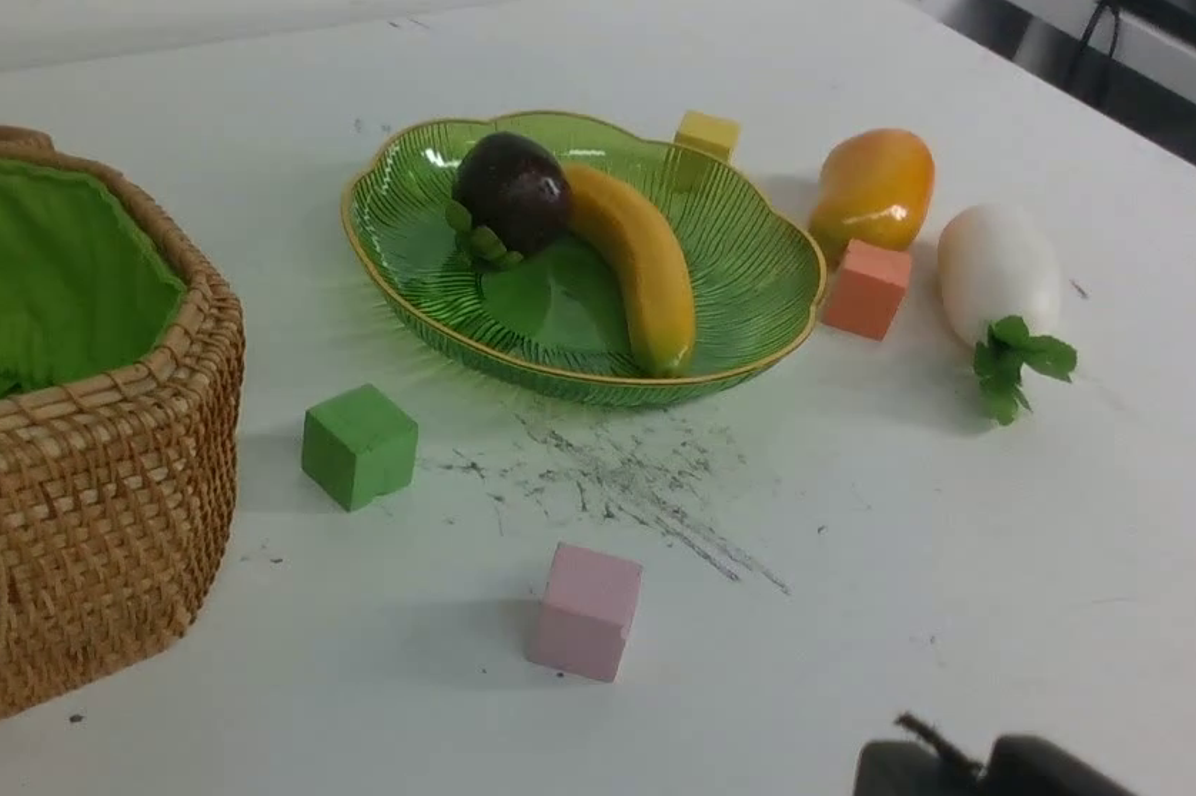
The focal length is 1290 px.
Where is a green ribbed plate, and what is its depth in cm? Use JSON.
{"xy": [525, 321], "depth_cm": 66.1}
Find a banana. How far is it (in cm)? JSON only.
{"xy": [620, 224], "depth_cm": 68.8}
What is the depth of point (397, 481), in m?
0.56
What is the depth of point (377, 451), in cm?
53.7
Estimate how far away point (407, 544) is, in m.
0.55
